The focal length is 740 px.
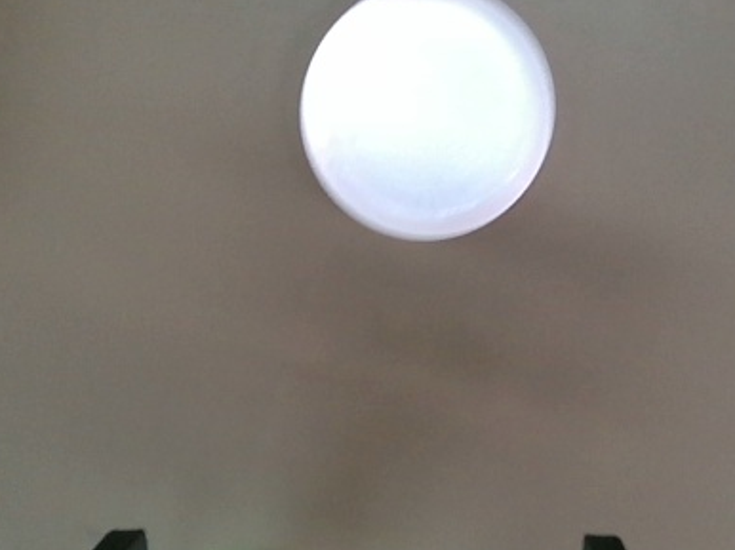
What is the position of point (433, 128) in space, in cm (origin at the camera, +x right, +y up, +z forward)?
(5.1, 11.2, 56.5)

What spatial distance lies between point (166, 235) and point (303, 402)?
18.5 cm

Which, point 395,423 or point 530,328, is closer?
point 530,328

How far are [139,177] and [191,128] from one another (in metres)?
0.061

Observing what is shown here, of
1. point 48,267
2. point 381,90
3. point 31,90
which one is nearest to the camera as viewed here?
point 381,90

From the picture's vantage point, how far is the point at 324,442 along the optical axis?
665 millimetres

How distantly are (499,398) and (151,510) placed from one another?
350 mm

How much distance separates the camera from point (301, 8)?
1.817ft

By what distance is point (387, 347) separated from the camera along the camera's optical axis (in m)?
0.628

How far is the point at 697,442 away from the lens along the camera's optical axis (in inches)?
24.31

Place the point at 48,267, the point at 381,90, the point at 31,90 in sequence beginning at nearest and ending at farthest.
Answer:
1. the point at 381,90
2. the point at 31,90
3. the point at 48,267

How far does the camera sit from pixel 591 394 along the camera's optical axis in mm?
617

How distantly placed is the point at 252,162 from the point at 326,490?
0.997ft

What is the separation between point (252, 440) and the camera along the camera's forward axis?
67.3cm

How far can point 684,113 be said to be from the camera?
21.20 inches

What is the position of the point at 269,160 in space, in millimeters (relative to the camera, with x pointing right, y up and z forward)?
(-77, 90, 593)

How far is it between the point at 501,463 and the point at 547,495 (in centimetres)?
5.3

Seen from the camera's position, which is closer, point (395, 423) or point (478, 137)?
point (478, 137)

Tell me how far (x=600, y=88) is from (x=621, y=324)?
0.192 metres

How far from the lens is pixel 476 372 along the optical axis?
62.4 cm

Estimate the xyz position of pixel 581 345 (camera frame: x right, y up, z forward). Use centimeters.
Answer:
(17.9, -5.9, 60.5)

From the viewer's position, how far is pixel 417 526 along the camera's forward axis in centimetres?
68.0

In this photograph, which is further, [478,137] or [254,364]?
[254,364]
